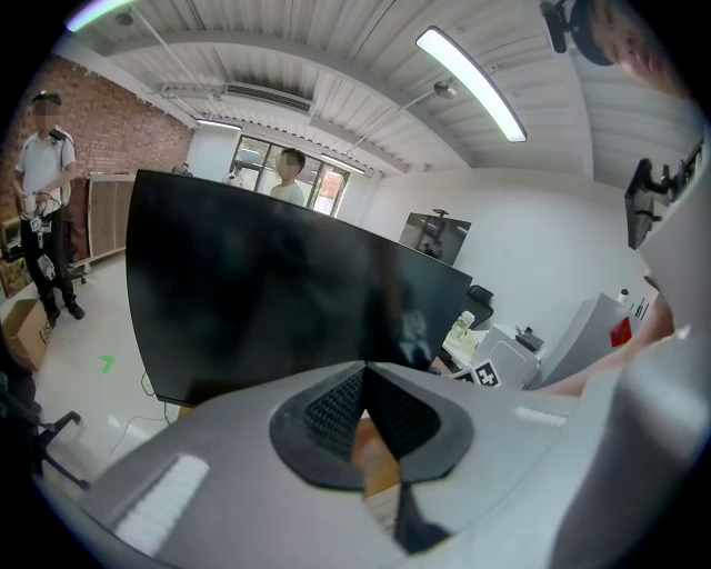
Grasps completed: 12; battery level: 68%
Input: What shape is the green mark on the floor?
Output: It is an angled shape, a bit like an L or an arrowhead.
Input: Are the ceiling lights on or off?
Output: The ceiling lights are on.
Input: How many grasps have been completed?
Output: 12 grasps
Input: Please estimate how far the surface at x=307, y=319 lies from the screen @ x=279, y=290. Measure in inches. Roughly is fine.
Output: 2
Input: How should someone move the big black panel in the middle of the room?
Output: Hold it by its edges with both hands, keep it steady, and avoid pressing on its dark face.
Input: For this image, is the camera closer to the surface at x=478, y=261 or not, when compared with the surface at x=317, y=352? True or false?
Output: False
